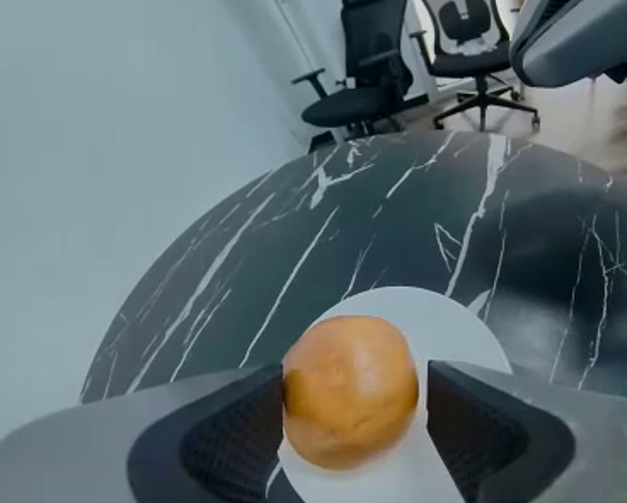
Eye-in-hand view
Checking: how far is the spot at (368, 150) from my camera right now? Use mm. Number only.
337
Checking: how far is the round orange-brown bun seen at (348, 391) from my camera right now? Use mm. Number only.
84
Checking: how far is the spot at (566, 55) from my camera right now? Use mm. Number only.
58
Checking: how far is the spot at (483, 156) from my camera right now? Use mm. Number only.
224
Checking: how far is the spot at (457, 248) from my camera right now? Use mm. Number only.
184
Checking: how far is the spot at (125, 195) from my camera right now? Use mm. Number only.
638
